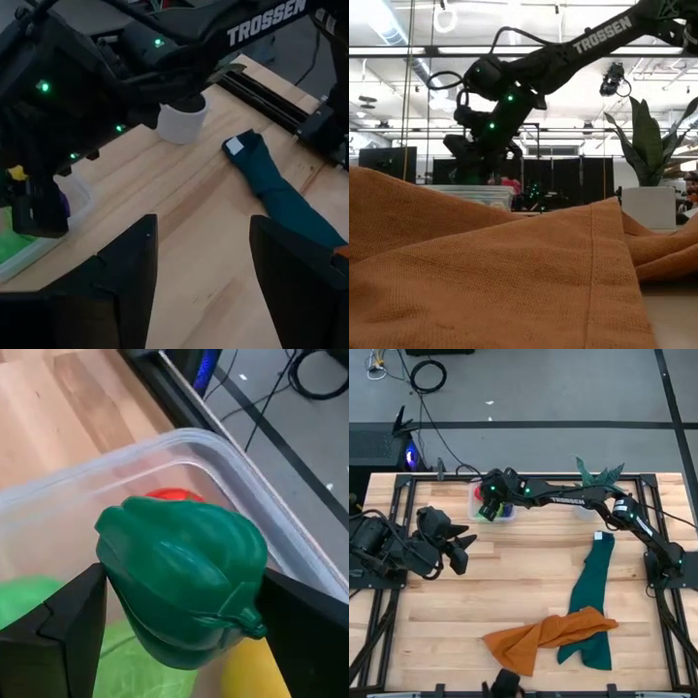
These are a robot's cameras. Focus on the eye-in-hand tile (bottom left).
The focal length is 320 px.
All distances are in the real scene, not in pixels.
The vector from point (323, 446) to point (9, 586) has a length of 1.72 m.
Point (9, 586) has a depth from the camera of 0.14 m.
Seen from the camera, point (80, 651) lies at a depth of 0.07 m.
